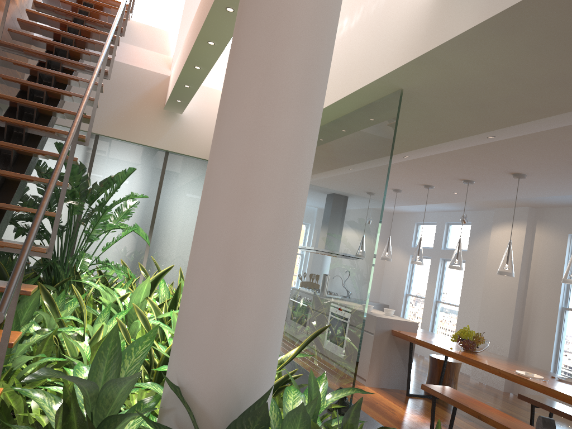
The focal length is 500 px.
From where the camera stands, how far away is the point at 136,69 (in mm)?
5415

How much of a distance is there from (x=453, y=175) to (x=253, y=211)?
4388mm

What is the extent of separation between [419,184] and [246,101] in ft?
16.5

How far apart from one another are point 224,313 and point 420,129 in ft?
7.05

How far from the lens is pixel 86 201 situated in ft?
14.2

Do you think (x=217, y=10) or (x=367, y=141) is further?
(x=217, y=10)

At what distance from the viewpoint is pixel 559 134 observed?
3488 millimetres

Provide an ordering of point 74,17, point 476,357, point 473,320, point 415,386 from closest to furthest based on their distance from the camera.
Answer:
point 74,17
point 476,357
point 415,386
point 473,320

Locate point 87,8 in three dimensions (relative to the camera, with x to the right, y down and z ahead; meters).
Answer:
(-1.89, -1.97, 4.72)

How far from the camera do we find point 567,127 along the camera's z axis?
3.31 meters

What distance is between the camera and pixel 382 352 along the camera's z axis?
5972mm

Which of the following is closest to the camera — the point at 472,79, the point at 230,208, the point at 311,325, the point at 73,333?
the point at 230,208

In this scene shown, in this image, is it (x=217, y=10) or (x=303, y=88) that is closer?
(x=303, y=88)

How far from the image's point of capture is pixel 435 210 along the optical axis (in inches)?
370

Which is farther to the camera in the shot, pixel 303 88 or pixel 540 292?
pixel 540 292

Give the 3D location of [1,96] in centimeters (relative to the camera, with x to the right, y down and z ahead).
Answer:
(-175, -73, 305)

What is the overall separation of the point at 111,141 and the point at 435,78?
4.06 metres

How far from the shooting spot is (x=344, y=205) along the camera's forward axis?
282 centimetres

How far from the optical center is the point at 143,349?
1.65m

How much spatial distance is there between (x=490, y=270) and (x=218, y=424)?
23.9 feet

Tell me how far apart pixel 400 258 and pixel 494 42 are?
8.86 m

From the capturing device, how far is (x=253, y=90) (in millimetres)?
1434

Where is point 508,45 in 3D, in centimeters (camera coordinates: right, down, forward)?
(84, -63, 186)
